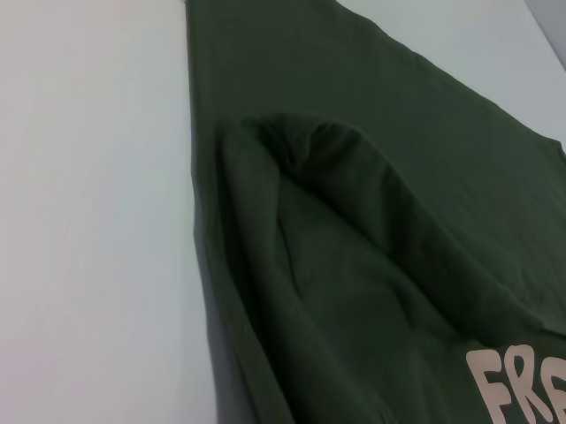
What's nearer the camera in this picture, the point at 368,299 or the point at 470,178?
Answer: The point at 368,299
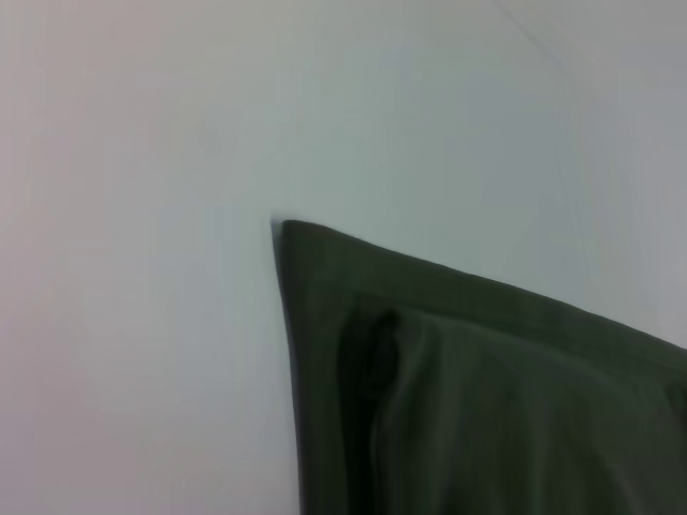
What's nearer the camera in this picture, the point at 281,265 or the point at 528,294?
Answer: The point at 281,265
